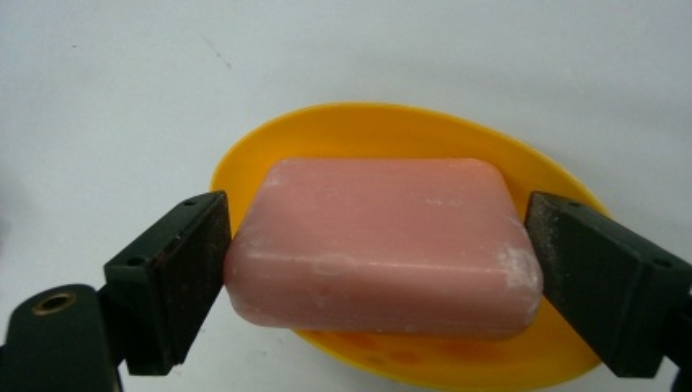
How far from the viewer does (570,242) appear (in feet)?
0.256

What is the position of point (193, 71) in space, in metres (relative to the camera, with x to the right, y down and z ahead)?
(-0.098, -0.081, 0.227)

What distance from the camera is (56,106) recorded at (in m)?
0.263

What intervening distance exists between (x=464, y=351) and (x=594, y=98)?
122 millimetres

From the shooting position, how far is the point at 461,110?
0.165 metres

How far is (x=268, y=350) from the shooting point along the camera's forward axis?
0.526 ft

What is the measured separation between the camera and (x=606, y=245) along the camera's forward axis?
69 mm

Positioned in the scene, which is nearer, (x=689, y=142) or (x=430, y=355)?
(x=430, y=355)

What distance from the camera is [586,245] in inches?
2.90

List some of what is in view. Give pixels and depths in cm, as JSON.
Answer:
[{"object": "glossy orange plastic dish", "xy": [392, 136], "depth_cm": 12.0}]

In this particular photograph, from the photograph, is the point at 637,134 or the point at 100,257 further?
the point at 100,257

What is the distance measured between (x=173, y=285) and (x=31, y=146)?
28.1cm

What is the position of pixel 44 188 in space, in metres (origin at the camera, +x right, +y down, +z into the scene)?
(-0.206, -0.006, 0.241)

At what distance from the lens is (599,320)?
71 millimetres

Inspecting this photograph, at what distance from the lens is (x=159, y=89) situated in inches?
9.18

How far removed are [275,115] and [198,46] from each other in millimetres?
87

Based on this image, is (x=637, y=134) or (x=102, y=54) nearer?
(x=637, y=134)

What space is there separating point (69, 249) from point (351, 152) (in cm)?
19.9
